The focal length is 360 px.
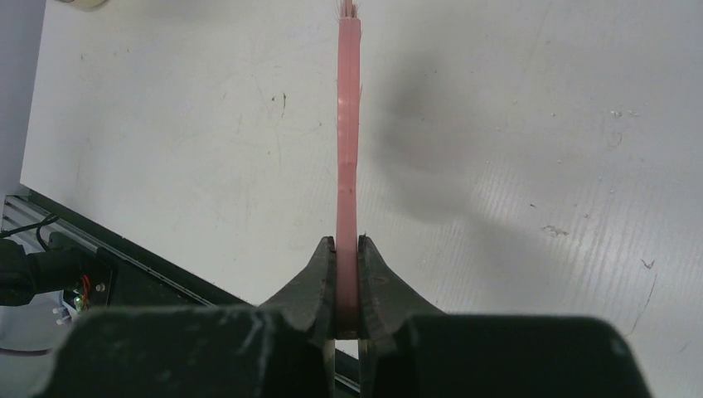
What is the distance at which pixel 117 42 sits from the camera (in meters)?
0.547

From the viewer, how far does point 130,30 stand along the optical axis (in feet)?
1.743

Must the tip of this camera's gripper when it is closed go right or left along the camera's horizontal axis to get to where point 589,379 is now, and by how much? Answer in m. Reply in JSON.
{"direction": "right", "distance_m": 0.022}

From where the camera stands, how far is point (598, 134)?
0.258 meters

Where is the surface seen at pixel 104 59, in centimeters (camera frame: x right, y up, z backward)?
(-38.9, 21.9, -56.3)

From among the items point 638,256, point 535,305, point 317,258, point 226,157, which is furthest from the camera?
point 226,157

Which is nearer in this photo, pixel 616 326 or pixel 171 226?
pixel 616 326

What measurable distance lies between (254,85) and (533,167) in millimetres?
307

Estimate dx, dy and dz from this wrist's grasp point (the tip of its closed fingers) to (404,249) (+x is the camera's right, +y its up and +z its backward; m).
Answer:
(0.050, -0.029, -0.175)

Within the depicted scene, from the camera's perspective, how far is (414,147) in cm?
32.3

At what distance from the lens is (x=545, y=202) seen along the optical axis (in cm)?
27.3

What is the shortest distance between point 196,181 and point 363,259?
1.297ft

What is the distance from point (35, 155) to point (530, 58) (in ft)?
2.723

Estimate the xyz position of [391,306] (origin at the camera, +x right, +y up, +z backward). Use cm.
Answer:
(0.9, -2.4, -8.0)

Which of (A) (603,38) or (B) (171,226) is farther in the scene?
(B) (171,226)

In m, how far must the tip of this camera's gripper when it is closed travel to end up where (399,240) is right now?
0.185

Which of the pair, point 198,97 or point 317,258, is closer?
point 317,258

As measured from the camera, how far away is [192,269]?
0.454 metres

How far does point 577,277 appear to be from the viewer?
0.262 m

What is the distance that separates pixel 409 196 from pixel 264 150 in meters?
0.178

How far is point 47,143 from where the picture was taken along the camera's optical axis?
25.36 inches

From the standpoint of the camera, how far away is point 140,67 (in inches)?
20.37

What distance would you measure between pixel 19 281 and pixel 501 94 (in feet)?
2.144

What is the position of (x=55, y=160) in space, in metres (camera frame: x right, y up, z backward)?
(-0.520, 0.065, -0.627)

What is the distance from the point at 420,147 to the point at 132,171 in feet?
1.415

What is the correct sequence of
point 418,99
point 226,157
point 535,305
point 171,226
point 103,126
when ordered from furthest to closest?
point 103,126, point 171,226, point 226,157, point 418,99, point 535,305

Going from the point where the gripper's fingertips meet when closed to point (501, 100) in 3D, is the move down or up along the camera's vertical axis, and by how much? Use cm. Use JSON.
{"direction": "up", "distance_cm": 9.7}
